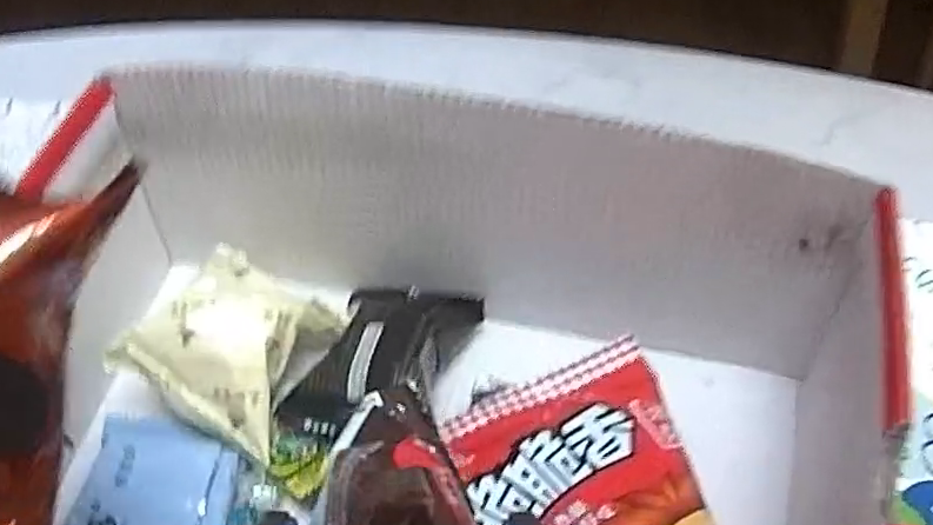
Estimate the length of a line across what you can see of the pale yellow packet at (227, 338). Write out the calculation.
True size ≈ 5.9 cm
Opposite edges: (182, 416), (266, 274)
Apparent size = sqrt((266 - 182)^2 + (416 - 274)^2) = 165 px
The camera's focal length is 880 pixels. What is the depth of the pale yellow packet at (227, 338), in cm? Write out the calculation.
Distance from the camera = focal length * true size / apparent size = 880 * 5.9 / 165 = 31.5 cm
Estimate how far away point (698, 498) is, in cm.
22.7
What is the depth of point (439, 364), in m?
0.324
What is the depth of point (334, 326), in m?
0.328
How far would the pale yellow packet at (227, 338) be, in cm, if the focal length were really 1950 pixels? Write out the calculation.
Distance from the camera = focal length * true size / apparent size = 1950 * 5.9 / 165 = 69.7 cm
